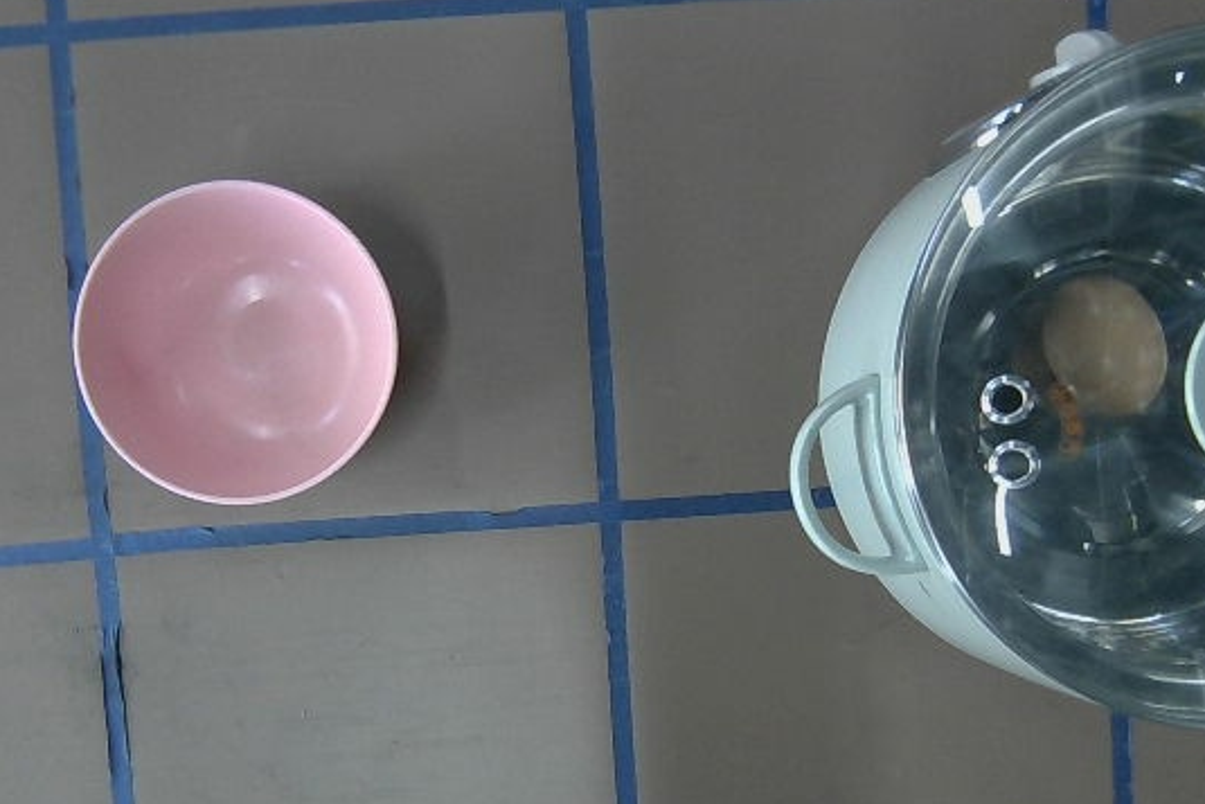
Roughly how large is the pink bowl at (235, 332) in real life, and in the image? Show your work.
Real size ≈ 13.4 cm
Edge pixels: (235, 181), (235, 503)
Size in pixels = 503 - 181 = 322 px
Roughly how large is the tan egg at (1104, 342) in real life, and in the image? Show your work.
Real size ≈ 5.7 cm
Edge pixels: (1104, 275), (1104, 415)
Size in pixels = 415 - 275 = 140 px
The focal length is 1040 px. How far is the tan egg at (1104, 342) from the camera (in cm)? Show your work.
Depth = focal length * real size / size in pixels = 1040 * 5.7 / 140 = 42.3 cm
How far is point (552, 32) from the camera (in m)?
0.483
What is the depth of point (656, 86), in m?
0.485
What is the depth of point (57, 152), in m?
0.484
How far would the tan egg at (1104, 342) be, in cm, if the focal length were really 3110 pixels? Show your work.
Depth = focal length * real size / size in pixels = 3110 * 5.7 / 140 = 126.6 cm
